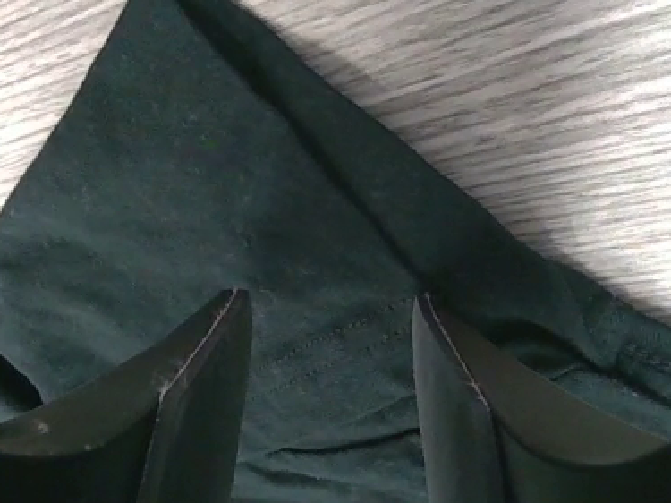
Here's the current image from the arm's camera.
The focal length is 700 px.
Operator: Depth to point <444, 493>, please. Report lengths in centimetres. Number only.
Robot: 11.1
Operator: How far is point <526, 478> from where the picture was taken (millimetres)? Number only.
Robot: 64
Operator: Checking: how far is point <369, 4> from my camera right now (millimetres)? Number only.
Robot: 124
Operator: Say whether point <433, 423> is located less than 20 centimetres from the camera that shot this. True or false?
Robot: true
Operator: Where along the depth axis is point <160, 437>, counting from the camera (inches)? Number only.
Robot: 3.3
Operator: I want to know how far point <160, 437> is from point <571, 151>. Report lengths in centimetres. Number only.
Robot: 8.6
